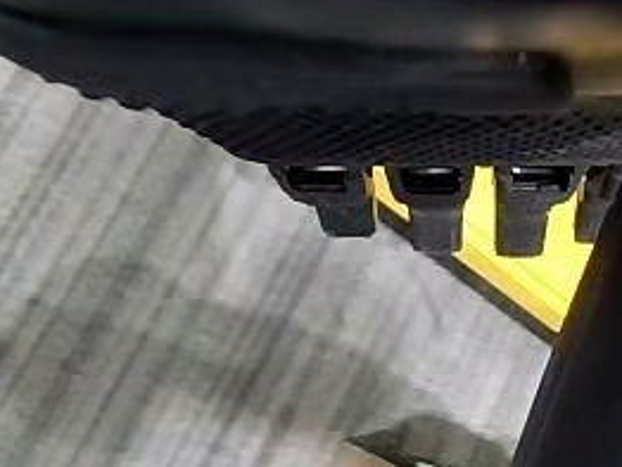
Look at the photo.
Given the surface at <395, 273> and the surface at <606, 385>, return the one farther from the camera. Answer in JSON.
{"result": "surface at <395, 273>"}
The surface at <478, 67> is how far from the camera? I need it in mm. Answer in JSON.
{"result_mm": 61}
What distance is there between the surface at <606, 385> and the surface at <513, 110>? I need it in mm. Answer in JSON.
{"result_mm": 28}
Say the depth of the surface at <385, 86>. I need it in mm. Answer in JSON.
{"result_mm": 67}
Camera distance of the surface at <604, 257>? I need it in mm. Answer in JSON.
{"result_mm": 61}
